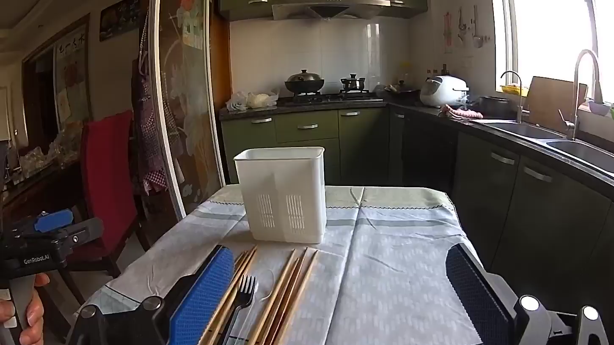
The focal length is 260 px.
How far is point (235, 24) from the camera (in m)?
1.989
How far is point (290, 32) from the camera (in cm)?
211.8
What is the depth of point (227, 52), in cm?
199.9
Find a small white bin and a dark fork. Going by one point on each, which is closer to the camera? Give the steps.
Small white bin: at (280, 181), depth ≈ 40.5 cm
Dark fork: at (248, 286), depth ≈ 34.3 cm
Compare the depths: 34.3 < 40.5
Answer: dark fork
